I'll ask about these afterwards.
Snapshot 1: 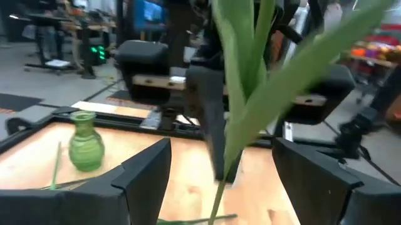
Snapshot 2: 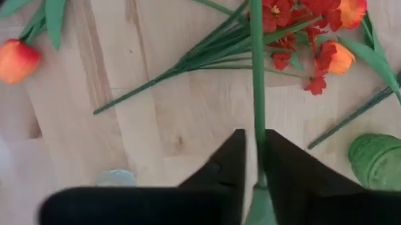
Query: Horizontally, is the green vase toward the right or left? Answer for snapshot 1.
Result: Left
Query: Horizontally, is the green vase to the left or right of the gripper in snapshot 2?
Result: Right
